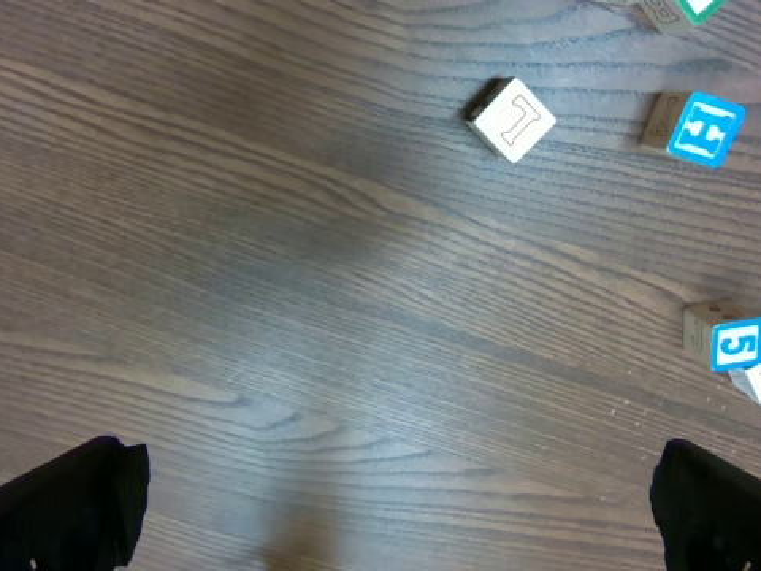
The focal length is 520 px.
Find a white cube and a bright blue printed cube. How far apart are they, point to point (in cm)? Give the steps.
White cube: at (512, 119), depth ≈ 25.3 cm
Bright blue printed cube: at (696, 121), depth ≈ 25.1 cm
Difference across the image ≈ 9.1 cm
Depth difference = 25.3 - 25.1 = 0.2 cm
Total distance = √(difference across the image² + depth difference²) = √(9.1² + 0.2²) = 9.1 cm
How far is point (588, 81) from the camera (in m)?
0.274
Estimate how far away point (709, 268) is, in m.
0.309
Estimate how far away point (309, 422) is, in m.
0.349
